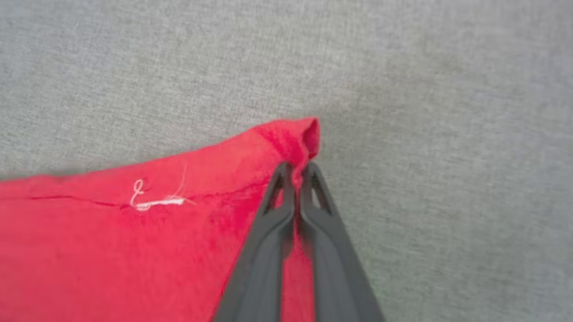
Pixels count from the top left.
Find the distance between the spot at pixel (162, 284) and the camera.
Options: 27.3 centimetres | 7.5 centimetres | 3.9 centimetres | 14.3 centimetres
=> 14.3 centimetres
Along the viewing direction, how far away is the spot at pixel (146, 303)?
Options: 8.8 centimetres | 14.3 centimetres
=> 14.3 centimetres
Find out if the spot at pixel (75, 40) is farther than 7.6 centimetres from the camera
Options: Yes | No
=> Yes
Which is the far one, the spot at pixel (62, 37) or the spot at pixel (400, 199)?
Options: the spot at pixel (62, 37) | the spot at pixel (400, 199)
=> the spot at pixel (62, 37)
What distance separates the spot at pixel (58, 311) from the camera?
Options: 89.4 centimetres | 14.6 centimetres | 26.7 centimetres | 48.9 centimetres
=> 14.6 centimetres
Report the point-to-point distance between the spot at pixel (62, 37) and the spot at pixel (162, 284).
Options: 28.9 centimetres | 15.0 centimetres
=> 15.0 centimetres
